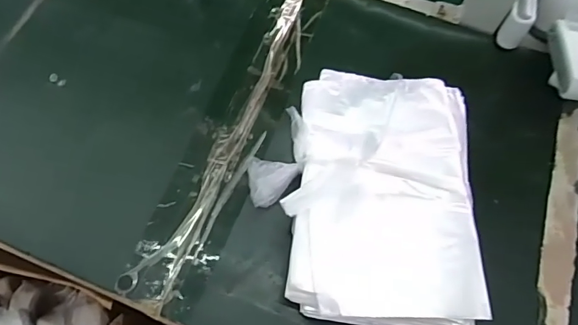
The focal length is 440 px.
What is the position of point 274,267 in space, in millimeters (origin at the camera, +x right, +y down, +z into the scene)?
(-14, 94, 395)

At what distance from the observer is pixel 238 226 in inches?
16.02

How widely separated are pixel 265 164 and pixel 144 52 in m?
0.199

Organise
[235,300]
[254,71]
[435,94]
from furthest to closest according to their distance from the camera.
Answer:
[254,71]
[435,94]
[235,300]

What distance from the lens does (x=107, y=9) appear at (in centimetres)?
50.3

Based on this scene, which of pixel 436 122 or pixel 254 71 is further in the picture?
pixel 254 71

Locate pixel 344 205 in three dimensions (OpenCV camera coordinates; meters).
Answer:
(0.044, 0.035, 0.372)

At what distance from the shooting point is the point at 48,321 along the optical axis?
67.8cm

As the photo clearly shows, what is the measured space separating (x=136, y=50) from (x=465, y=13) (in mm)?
374

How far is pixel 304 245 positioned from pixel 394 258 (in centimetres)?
7.4

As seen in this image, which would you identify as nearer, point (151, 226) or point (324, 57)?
point (151, 226)

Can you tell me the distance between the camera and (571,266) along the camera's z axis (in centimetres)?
41.0

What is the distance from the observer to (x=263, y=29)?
50.7 cm

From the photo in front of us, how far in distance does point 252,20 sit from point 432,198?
0.946 feet

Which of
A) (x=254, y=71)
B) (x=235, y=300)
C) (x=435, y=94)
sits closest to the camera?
(x=235, y=300)

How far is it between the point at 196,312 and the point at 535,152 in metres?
0.366

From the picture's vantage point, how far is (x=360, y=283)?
1.165ft

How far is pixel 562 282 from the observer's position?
408mm

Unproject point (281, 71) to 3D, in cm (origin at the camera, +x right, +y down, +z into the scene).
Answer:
(-1.0, -10.0, 47.6)

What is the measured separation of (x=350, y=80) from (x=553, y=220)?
0.226 metres

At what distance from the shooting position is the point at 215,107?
462 mm

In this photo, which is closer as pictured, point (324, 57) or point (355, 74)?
point (355, 74)

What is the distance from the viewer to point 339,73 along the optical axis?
438 millimetres
